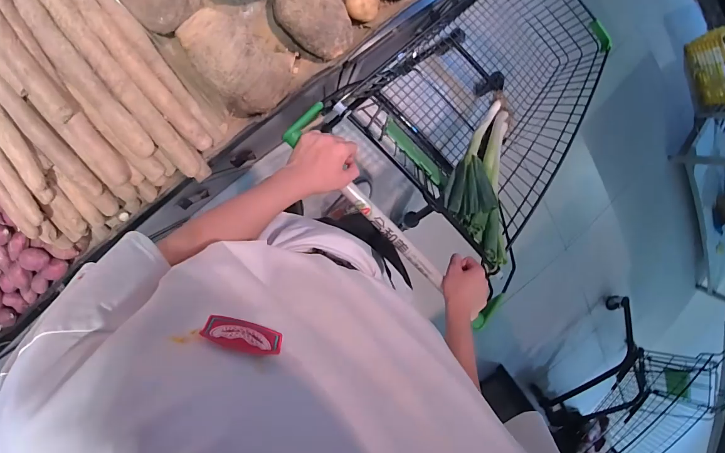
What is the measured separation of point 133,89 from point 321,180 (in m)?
0.32

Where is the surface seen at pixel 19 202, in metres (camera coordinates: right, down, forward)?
(-0.518, -0.023, 0.417)

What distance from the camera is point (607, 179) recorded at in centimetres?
182.6

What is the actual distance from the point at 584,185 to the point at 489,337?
927mm

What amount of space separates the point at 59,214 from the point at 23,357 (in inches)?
18.76

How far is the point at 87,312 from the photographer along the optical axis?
212 millimetres

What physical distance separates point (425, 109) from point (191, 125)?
0.81 metres

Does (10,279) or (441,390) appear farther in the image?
(10,279)

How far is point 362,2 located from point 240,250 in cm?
47.3

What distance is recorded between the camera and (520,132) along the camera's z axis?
1106 mm

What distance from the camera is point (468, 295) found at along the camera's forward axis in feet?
2.24

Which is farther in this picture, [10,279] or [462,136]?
[462,136]

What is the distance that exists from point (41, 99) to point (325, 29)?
449mm

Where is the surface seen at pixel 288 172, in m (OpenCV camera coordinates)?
(-0.111, -0.081, 0.567)

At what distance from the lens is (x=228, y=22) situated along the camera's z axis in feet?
1.62

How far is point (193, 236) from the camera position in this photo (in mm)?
434

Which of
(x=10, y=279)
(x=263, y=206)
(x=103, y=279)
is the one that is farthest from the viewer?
(x=10, y=279)

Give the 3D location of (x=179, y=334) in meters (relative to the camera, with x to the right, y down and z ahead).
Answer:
(-0.119, 0.076, 0.231)

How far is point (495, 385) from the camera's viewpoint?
2.02 m

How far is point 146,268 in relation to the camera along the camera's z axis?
32.1 cm

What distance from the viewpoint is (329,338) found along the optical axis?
0.32 m

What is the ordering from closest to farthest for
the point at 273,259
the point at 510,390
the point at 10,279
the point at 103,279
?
the point at 103,279
the point at 273,259
the point at 10,279
the point at 510,390

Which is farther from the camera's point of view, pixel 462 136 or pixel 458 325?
pixel 462 136
